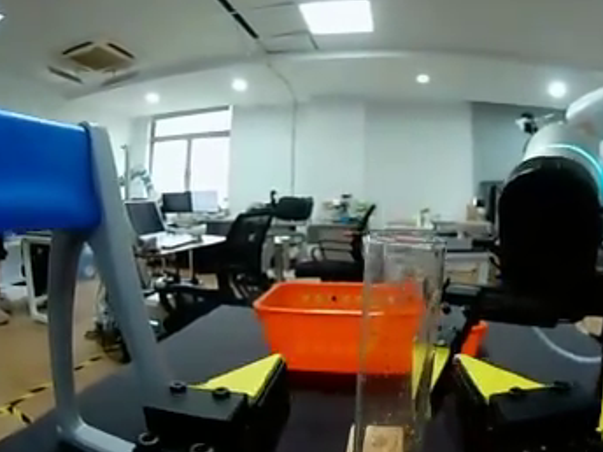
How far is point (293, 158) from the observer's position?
545.4cm

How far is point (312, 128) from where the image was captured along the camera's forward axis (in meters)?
5.376

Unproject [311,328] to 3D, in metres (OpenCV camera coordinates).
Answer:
(0.010, 0.124, 0.441)

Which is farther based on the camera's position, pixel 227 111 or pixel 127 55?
pixel 227 111

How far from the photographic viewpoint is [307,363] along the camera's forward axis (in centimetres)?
45.4

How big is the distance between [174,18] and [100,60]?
51.86 inches

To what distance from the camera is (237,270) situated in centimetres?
181.2

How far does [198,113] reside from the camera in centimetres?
578.0

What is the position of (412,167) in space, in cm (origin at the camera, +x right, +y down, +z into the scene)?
(157.0, -84.0, 508.7)

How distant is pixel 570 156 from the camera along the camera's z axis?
0.273 m

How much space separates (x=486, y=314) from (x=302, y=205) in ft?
7.891

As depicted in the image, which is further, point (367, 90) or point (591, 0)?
point (367, 90)

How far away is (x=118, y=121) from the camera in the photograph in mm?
5611

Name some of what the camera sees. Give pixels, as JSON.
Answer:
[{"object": "clear test tube", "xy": [393, 363]}]

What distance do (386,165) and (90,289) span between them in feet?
13.911

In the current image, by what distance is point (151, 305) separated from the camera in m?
2.412

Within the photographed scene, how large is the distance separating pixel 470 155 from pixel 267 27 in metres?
3.379

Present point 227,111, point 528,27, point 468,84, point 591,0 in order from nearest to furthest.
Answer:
point 591,0 < point 528,27 < point 468,84 < point 227,111
